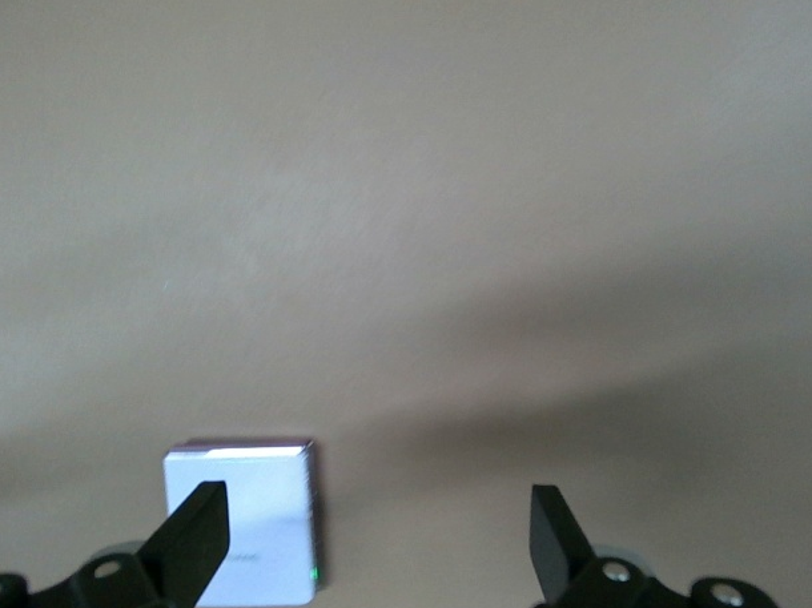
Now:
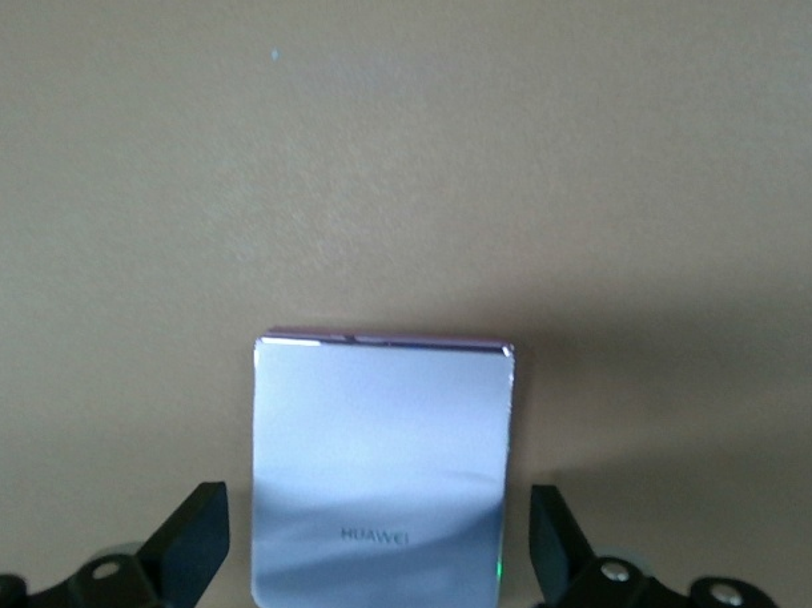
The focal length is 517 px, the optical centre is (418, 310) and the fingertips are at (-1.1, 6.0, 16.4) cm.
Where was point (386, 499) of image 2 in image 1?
[246, 536]
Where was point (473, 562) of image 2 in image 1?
[297, 568]
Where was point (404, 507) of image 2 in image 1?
[256, 540]
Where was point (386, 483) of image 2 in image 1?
[245, 528]
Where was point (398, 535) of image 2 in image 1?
[255, 556]
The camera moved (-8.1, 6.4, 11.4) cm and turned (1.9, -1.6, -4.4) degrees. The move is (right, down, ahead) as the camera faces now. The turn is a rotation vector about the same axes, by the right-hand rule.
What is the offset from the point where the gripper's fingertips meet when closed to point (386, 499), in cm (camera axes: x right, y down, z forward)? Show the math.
Same point in image 1: (246, 536)
Lens distortion: small
With the camera's turn undone = (246, 536) rotated by (-1.9, 1.6, 4.4) degrees = (242, 541)
Shift in x = 242 − 386 = -144 px
Pixels from centre = 242 − 418 = -176 px
Depth = (focal length × move right − pixels from centre × move ahead) ÷ shift = (517 × (-8.1) − (-176) × 11.4) ÷ (-144) = (-4187.7 − (-2006.4)) ÷ (-144) = -2181.3 ÷ (-144) = 15.1 cm
Right of the camera = (x − centre x) × depth ÷ focal length = (386 − 418) × 15.1 ÷ 517 = -0.9 cm
Down from the camera = (y − centre y) × depth ÷ focal length = (499 − 310) × 15.1 ÷ 517 = 5.5 cm
From the fingertips = (right, down, depth) − fingertips = (-0.9, 5.5, 15.1) − (-1.1, 6.0, 16.4) = (0.2, -0.5, -1.3) cm
Between the fingers? yes
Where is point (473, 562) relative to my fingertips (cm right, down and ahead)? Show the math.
Same point in image 1: (297, 568)
Lens distortion: small
With the camera's turn undone = (297, 568) rotated by (-1.9, 1.6, 4.4) degrees = (290, 578)
Shift in x = 290 − 473 = -183 px
Pixels from centre = 290 − 418 = -128 px
Depth = (focal length × move right − pixels from centre × move ahead) ÷ shift = (517 × (-8.1) − (-128) × 11.4) ÷ (-183) = (-4187.7 − (-1459.2)) ÷ (-183) = -2728.5 ÷ (-183) = 14.9 cm
Right of the camera = (x − centre x) × depth ÷ focal length = (473 − 418) × 14.9 ÷ 517 = 1.6 cm
Down from the camera = (y − centre y) × depth ÷ focal length = (562 − 310) × 14.9 ÷ 517 = 7.3 cm
From the fingertips = (right, down, depth) − fingertips = (1.6, 7.3, 14.9) − (-1.1, 6.0, 16.4) = (2.7, 1.3, -1.5) cm
Between the fingers? maybe
